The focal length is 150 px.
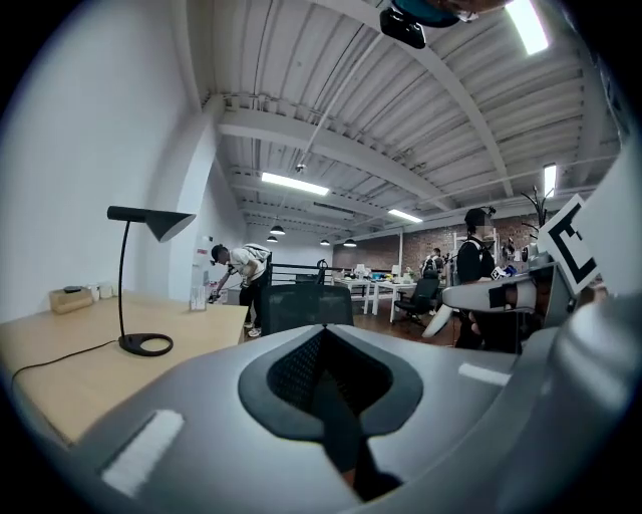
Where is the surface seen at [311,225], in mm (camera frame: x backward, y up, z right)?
(-5239, 988, -359)

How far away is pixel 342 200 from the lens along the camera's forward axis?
418.1 cm

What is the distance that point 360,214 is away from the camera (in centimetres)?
494.5

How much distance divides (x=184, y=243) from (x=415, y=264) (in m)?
5.700

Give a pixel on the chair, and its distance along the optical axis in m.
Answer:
(306, 303), 0.755 m

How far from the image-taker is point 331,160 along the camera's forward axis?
256.5 centimetres

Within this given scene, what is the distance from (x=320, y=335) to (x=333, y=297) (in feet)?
2.440

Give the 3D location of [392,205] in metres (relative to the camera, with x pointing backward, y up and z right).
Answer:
(-4.344, 1.501, 2.206)

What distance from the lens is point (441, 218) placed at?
3.903 m

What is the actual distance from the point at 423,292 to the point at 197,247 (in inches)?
149.64

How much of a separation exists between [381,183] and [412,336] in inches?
126.08

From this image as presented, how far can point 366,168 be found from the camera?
86.46 inches

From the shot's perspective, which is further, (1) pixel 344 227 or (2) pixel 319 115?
(1) pixel 344 227

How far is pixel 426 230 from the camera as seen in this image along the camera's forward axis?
4386mm

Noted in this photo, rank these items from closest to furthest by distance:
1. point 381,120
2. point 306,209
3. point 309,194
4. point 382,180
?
point 381,120 < point 382,180 < point 309,194 < point 306,209

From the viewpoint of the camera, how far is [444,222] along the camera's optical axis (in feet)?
12.491

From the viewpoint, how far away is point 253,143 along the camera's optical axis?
6.763 ft

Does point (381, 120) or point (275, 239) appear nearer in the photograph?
point (381, 120)
